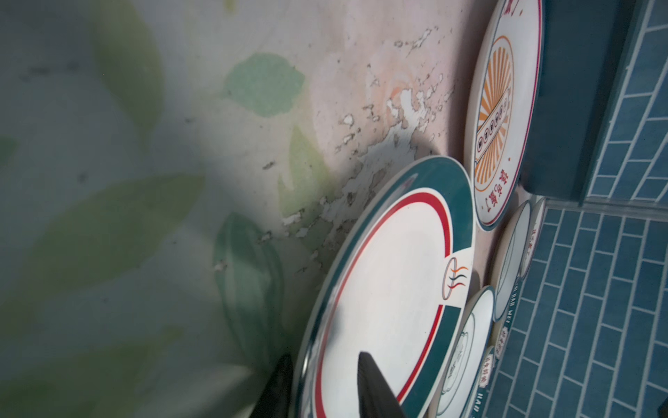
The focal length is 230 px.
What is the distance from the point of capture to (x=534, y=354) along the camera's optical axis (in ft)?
2.198

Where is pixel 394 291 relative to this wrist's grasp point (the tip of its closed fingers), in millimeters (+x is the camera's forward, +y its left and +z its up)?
(37, -39, 18)

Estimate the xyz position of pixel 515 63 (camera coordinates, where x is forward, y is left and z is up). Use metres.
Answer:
(0.210, -0.170, 0.138)

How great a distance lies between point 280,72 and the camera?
0.072 m

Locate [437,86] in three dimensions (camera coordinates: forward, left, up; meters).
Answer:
(0.137, -0.066, 0.078)

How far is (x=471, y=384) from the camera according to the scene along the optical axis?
1.214ft

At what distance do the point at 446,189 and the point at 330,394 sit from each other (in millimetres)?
113

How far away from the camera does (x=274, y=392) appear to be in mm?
72

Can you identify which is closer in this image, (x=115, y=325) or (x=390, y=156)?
(x=115, y=325)

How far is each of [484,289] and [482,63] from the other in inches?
8.76

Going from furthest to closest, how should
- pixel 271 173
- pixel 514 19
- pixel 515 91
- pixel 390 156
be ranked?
pixel 515 91 > pixel 514 19 > pixel 390 156 > pixel 271 173

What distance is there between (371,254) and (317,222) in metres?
0.030

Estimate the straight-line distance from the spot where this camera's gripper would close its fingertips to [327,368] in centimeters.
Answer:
0.4

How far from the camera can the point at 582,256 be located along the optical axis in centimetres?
69.6

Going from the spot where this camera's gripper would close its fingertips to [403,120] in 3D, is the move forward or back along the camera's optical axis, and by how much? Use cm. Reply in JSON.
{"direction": "forward", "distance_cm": 2.8}

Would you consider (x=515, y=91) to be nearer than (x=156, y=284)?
No

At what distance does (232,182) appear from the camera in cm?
6.9

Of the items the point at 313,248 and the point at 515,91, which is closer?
the point at 313,248

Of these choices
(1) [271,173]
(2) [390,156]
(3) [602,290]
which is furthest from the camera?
(3) [602,290]

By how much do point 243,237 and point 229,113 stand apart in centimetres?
3.4

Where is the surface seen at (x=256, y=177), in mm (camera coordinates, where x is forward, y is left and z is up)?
(74, 22, 15)

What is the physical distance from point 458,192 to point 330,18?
10.9 centimetres

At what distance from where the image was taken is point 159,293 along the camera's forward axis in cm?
6.1

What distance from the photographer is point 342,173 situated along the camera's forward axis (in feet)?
0.324

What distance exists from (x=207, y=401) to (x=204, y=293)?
1.37 inches

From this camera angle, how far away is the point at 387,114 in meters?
0.111

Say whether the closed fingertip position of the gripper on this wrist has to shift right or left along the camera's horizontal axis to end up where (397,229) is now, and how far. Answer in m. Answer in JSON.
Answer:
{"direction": "right", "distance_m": 0.037}
